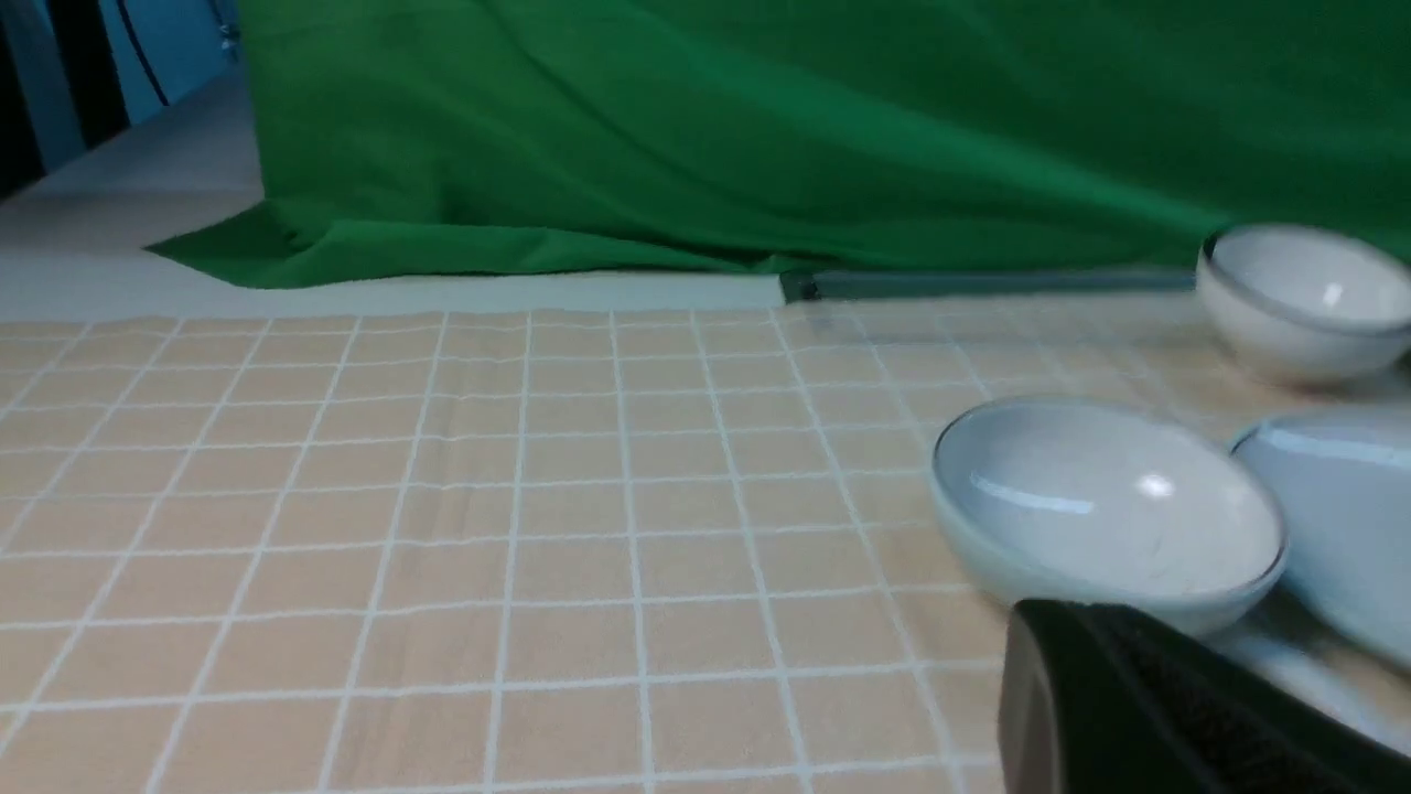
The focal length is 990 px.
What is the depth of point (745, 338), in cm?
57.2
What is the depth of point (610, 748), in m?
0.32
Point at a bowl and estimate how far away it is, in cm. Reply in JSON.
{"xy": [1105, 511], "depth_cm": 42.7}
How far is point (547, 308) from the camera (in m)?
0.60
